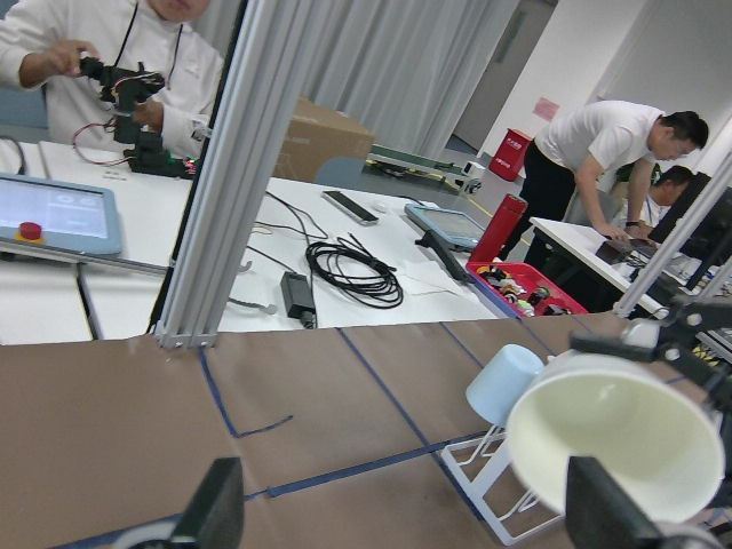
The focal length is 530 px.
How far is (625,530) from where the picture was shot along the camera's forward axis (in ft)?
0.369

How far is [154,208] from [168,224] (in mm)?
58

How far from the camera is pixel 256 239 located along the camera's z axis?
3.637ft

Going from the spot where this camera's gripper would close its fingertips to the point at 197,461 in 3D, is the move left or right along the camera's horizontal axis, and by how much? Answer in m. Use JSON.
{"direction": "left", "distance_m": 0.182}

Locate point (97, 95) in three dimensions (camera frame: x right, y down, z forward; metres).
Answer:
(-0.653, -0.437, 1.276)

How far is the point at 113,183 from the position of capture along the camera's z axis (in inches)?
41.45

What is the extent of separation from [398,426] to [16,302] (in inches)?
20.62

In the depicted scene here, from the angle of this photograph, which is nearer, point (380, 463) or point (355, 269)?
point (380, 463)

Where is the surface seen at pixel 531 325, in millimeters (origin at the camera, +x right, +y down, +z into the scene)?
(348, 104, 1137)

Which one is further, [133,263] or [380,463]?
[133,263]

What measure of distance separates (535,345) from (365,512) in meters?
0.616

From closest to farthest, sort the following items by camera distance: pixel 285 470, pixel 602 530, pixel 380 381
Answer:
pixel 602 530 → pixel 285 470 → pixel 380 381

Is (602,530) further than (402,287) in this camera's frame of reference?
No

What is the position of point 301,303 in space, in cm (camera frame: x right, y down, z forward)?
(-11.7, 4.7, 92.0)

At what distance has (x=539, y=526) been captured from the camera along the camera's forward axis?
0.643 m

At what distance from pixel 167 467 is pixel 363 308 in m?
0.592

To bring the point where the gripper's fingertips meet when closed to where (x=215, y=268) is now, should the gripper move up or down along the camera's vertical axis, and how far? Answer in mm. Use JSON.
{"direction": "up", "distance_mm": 67}

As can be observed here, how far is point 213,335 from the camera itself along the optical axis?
64.7 cm

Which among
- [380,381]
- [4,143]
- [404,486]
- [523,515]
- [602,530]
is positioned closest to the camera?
[602,530]

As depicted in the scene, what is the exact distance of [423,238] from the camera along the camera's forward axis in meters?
1.458

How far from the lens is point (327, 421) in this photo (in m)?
0.645

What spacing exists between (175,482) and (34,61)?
3.866 ft

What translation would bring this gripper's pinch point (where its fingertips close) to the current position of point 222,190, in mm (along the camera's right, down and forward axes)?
(-159, -144, 370)

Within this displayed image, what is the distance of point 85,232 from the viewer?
826mm

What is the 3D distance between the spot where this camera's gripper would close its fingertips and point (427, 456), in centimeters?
53.8

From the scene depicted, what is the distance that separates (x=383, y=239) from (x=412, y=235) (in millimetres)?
138

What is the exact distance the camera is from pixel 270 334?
73.8 centimetres
